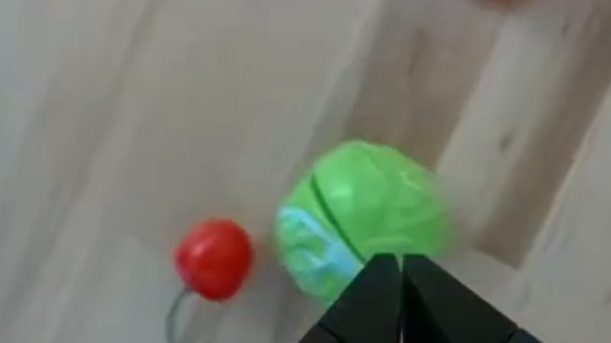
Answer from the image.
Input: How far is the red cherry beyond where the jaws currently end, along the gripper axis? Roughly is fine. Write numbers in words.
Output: sixty-six millimetres
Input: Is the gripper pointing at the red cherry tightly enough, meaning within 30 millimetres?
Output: no
